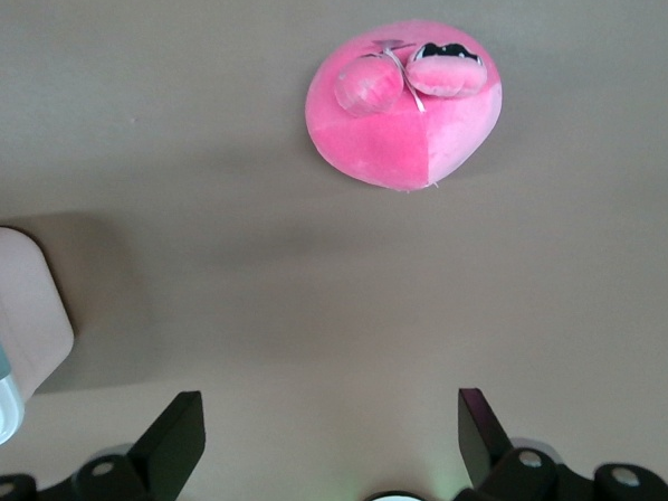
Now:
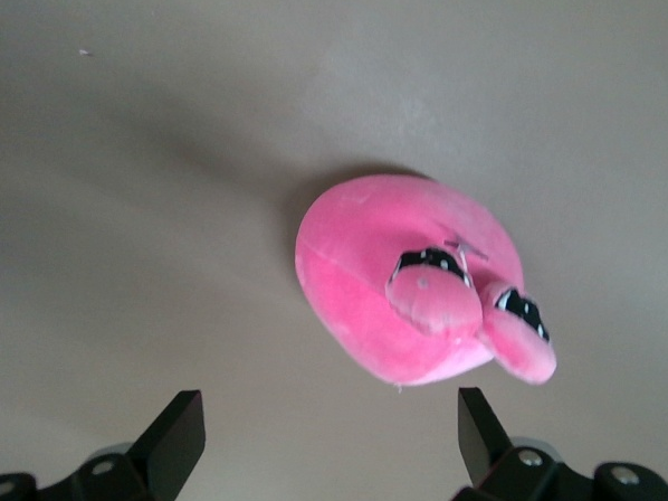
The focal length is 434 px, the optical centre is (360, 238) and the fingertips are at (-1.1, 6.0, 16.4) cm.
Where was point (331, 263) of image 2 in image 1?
[324, 128]
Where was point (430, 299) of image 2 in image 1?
[349, 81]
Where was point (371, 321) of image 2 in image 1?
[364, 139]
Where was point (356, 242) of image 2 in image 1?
[325, 99]
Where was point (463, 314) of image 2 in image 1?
[374, 74]
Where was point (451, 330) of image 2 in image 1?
[375, 90]
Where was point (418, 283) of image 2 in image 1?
[340, 78]
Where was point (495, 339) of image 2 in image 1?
[422, 80]
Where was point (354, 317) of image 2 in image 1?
[356, 147]
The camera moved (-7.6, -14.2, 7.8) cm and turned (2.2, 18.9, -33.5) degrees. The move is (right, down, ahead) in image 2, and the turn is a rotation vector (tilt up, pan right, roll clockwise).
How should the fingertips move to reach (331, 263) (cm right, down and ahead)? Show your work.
Same point in image 1: (324, 128)
Lens distortion: small
Corrected for the turn = (324, 128) rotated by (-2.2, -18.9, 33.5) degrees = (248, 95)
Disparity in y = 95 - 263 = -168 px
Pixels from centre = 95 - 238 = -143 px
Depth = (focal length * move down - pixels from centre * move ahead) / disparity = (434 * (-14.2) - (-143) * 7.8) / (-168) = (-6162.8 - (-1115.4)) / (-168) = -5047.4 / (-168) = 30.0 cm
Right of the camera = (x - centre x) * depth / focal length = (331 - 360) * 30.0 / 434 = -2.0 cm
Down from the camera = (y - centre y) * depth / focal length = (263 - 238) * 30.0 / 434 = 1.7 cm
Offset = (right, down, depth) - fingertips = (-2.0, 1.7, 30.0) - (-1.1, 6.0, 16.4) = (-0.9, -4.3, 13.6) cm
Between the fingers? no
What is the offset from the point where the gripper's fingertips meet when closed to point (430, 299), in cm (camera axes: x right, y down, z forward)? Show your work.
Same point in image 1: (349, 81)
Lens distortion: small
Corrected for the turn = (349, 81) rotated by (-2.2, -18.9, 33.5) degrees = (297, 74)
Disparity in y = 74 - 299 = -225 px
Pixels from centre = 74 - 238 = -164 px
Depth = (focal length * move down - pixels from centre * move ahead) / disparity = (434 * (-14.2) - (-164) * 7.8) / (-225) = (-6162.8 - (-1279.2)) / (-225) = -4883.6 / (-225) = 21.7 cm
Right of the camera = (x - centre x) * depth / focal length = (430 - 360) * 21.7 / 434 = 3.5 cm
Down from the camera = (y - centre y) * depth / focal length = (299 - 238) * 21.7 / 434 = 3.1 cm
Offset = (right, down, depth) - fingertips = (3.5, 3.1, 21.7) - (-1.1, 6.0, 16.4) = (4.6, -2.9, 5.3) cm
Between the fingers? no
